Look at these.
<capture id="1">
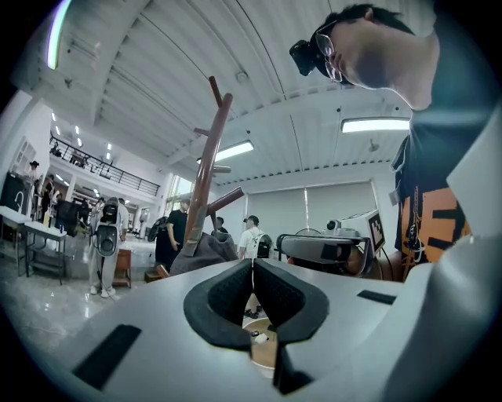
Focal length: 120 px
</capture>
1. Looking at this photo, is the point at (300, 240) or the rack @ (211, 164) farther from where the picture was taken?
the rack @ (211, 164)
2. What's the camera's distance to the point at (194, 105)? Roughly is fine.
132 cm
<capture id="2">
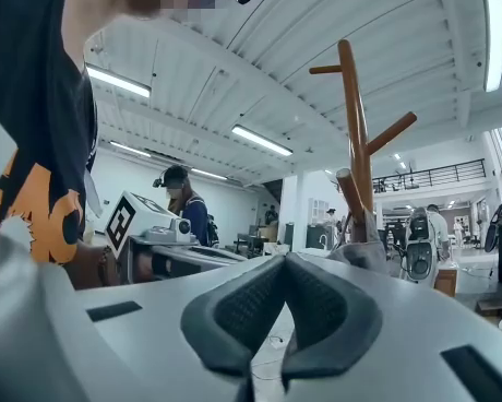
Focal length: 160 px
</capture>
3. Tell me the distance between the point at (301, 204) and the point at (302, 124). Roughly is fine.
193 cm
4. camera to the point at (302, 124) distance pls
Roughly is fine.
244 cm
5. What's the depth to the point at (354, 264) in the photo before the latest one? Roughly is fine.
14 cm
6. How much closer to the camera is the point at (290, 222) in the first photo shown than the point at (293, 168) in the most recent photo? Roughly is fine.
96 cm
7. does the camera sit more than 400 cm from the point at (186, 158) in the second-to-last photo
no
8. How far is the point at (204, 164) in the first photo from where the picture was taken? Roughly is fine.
24 cm
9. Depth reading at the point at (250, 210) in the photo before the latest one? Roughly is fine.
360 cm
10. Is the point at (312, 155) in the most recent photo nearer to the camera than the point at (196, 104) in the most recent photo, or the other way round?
the point at (196, 104) in the most recent photo
